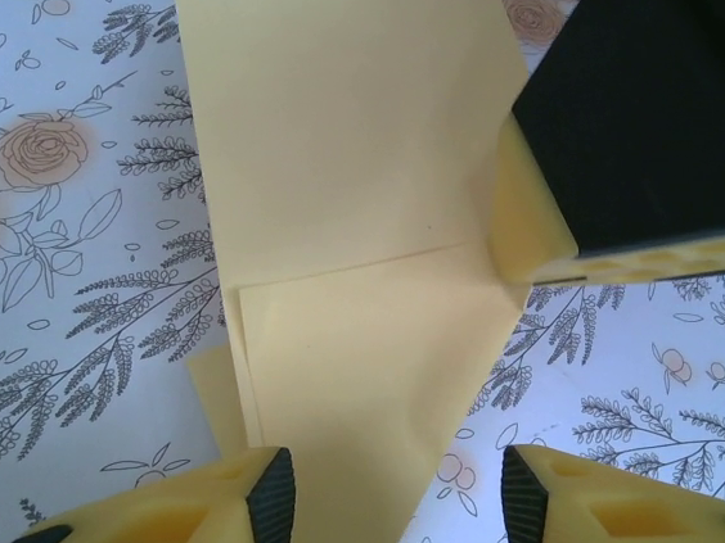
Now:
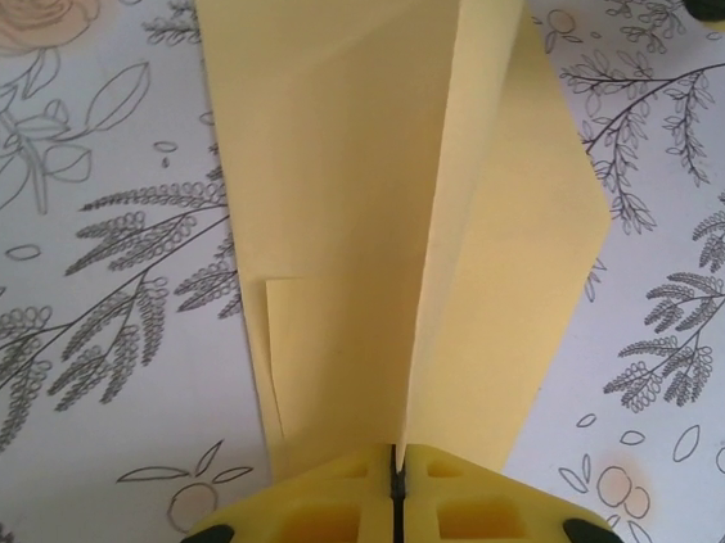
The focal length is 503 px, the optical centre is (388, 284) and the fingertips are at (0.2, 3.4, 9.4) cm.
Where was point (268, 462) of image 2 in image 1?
[216, 451]
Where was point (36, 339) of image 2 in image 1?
[47, 381]
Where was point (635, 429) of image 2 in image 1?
[467, 427]
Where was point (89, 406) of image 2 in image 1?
[82, 423]
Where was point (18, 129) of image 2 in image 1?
[34, 241]
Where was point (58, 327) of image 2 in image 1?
[61, 373]
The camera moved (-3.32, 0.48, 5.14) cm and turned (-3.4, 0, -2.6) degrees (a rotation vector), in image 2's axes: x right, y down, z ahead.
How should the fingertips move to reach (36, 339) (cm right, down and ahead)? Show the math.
Same point in image 1: (47, 381)
Lens distortion: small, but there's too little parallax to triangulate reliably
Estimated depth: about 9.2 cm
Right of the camera = (x - centre x) * depth / focal length = (36 - 388) * 9.2 / 503 = -6.4 cm
Down from the camera = (y - centre y) * depth / focal length = (339 - 284) * 9.2 / 503 = 1.0 cm
From the fingertips = (right, down, depth) - fingertips = (-6.4, 1.0, 9.2) - (0.2, 3.4, 9.4) = (-6.6, -2.4, -0.2) cm
Is that point where the fingertips would close? no
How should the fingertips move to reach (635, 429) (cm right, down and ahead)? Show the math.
Same point in image 1: (467, 427)
Lens distortion: small
Corrected for the turn = (467, 427) rotated by (3.4, 0, 2.6) degrees = (460, 399)
Shift in x = 460 - 635 = -175 px
Pixels from centre = 460 - 388 = 72 px
Depth = (focal length * move right - pixels from centre * move ahead) / shift = (503 * (-3.32) - 72 * 5.14) / (-175) = (-1669.96 - 370.08) / (-175) = -2040.04 / (-175) = 11.7 cm
Right of the camera = (x - centre x) * depth / focal length = (635 - 388) * 11.7 / 503 = 5.7 cm
Down from the camera = (y - centre y) * depth / focal length = (429 - 284) * 11.7 / 503 = 3.4 cm
From the fingertips = (right, down, depth) - fingertips = (5.7, 3.4, 11.7) - (0.2, 3.4, 9.4) = (5.5, 0.0, 2.3) cm
Is that point where the fingertips would close? no
